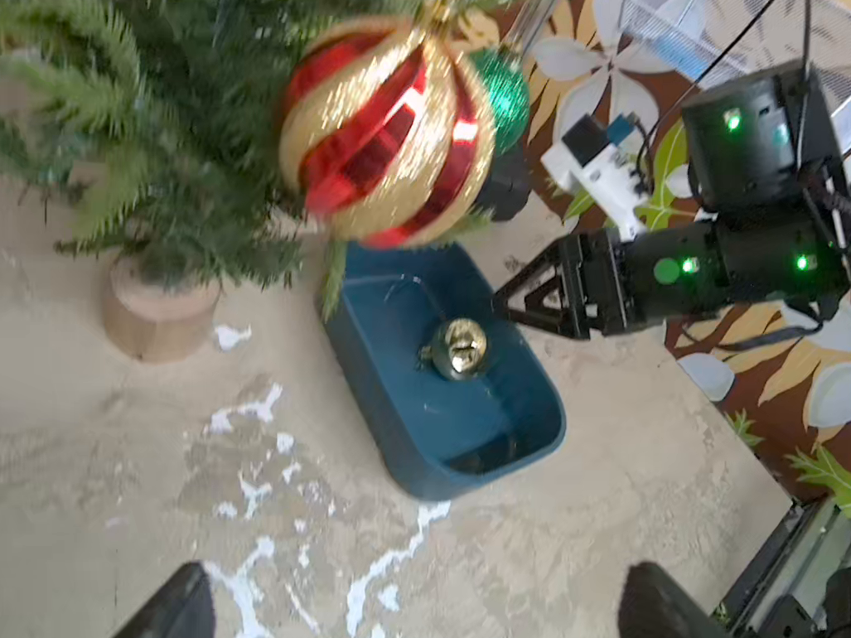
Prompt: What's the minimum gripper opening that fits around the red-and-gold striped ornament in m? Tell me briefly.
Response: 0.070m wide.

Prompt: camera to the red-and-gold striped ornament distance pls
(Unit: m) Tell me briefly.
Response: It's roughly 0.171m from the lens.

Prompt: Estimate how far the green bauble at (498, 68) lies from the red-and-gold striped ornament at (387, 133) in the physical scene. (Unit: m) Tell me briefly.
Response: 0.159m

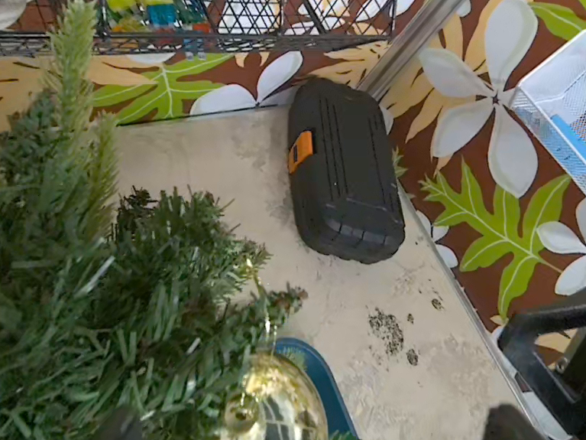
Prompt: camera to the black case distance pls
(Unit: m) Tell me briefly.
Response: It's roughly 0.667m from the lens.

